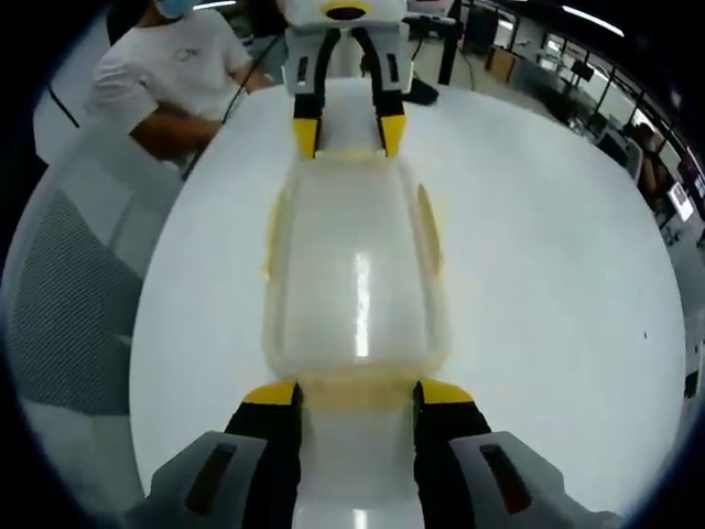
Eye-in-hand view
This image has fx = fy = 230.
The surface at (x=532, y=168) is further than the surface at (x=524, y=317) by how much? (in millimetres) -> 79 millimeters farther.
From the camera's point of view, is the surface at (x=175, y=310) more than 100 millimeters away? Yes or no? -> yes
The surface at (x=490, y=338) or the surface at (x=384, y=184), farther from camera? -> Probably the surface at (x=384, y=184).
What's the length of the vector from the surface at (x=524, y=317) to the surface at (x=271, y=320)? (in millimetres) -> Roughly 176 millimeters in a straight line.
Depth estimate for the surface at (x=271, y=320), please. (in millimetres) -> The depth is 137 millimeters.
